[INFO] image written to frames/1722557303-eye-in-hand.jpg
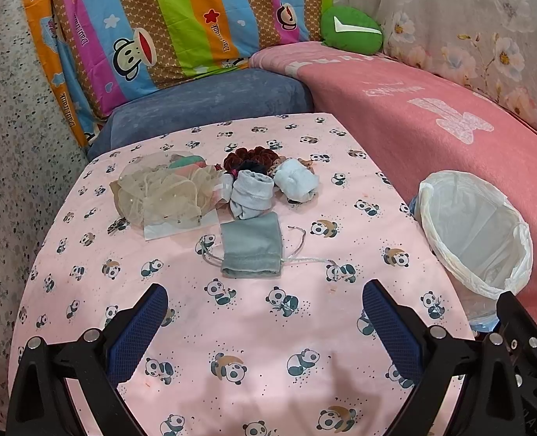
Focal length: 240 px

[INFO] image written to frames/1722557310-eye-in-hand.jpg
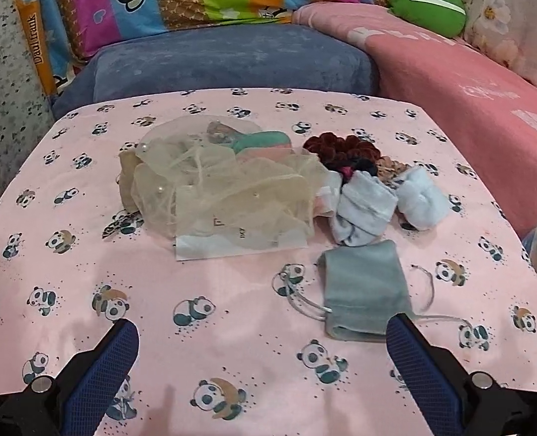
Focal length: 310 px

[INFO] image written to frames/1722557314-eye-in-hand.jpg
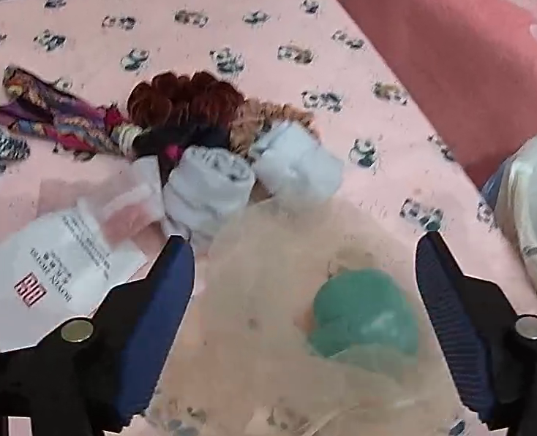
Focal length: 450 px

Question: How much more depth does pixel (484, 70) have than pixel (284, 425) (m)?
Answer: 0.262

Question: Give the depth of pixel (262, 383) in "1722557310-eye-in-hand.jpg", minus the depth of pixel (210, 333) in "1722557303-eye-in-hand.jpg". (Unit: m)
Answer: -0.040

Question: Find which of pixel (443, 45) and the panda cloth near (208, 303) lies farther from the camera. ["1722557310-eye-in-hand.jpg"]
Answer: pixel (443, 45)

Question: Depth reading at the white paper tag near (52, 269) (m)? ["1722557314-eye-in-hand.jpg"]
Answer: 0.249

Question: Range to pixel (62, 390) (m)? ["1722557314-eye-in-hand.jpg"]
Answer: 0.066

